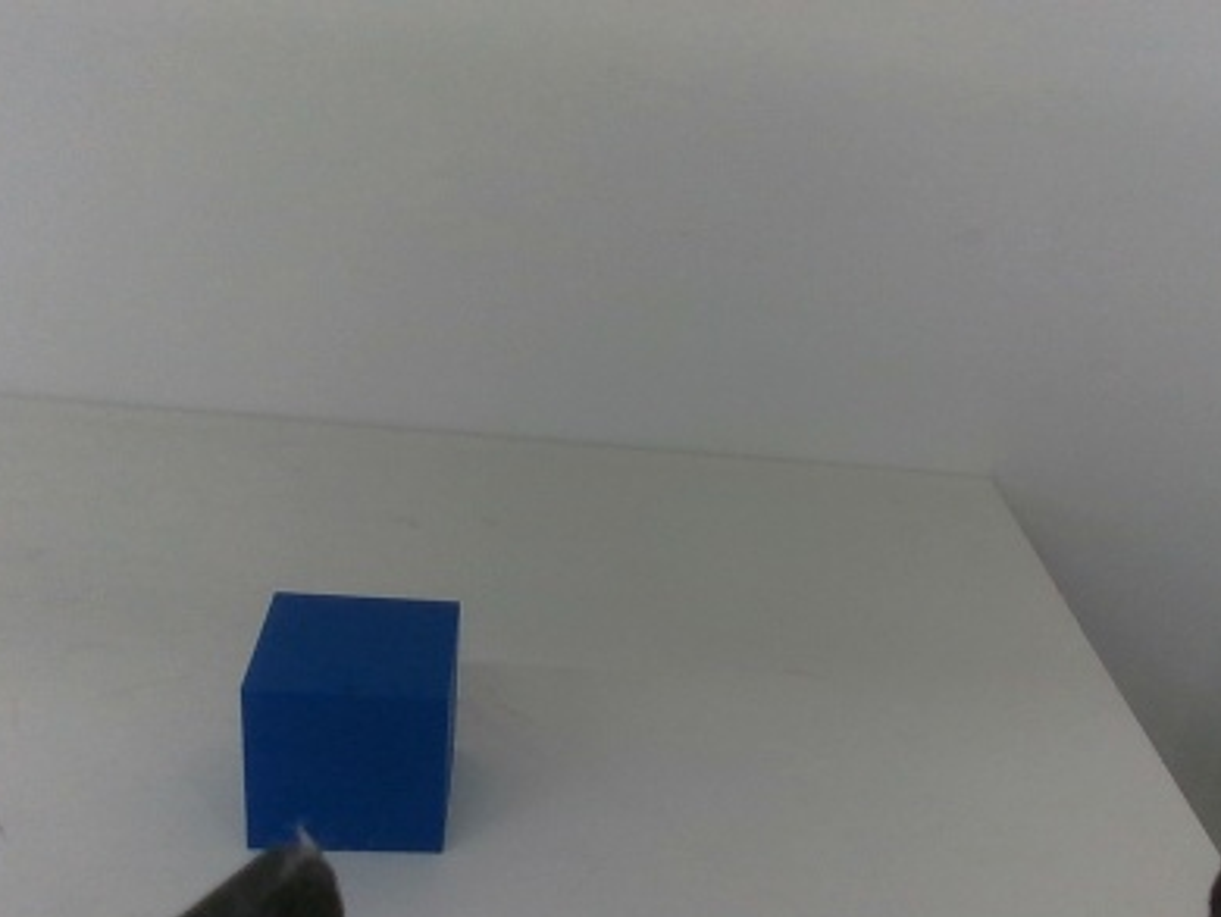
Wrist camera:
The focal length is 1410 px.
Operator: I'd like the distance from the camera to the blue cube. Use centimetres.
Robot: Around 36.3 centimeters.
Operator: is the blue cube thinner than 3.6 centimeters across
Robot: Nope.
